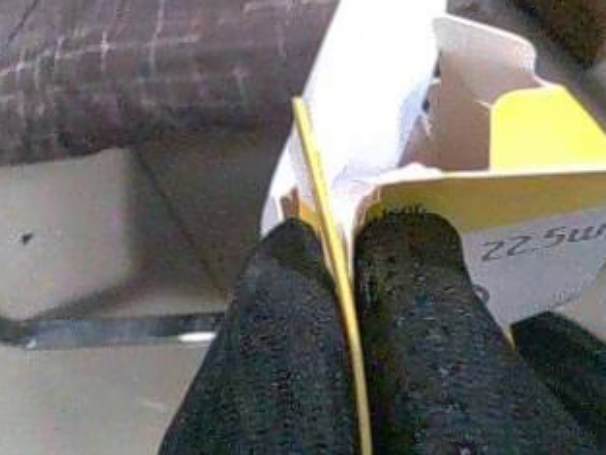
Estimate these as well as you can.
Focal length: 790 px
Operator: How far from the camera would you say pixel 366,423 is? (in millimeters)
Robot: ~68 millimeters
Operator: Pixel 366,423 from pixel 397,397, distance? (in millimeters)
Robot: ~5 millimeters
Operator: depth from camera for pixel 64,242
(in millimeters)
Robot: ~820 millimeters
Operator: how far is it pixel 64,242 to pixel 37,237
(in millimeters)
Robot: ~33 millimeters
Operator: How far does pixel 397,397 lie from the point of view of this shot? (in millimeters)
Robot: ~65 millimeters
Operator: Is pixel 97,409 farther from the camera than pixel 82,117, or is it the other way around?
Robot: pixel 97,409
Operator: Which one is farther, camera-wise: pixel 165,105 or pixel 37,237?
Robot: pixel 37,237
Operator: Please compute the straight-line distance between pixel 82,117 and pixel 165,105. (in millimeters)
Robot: ~46 millimeters
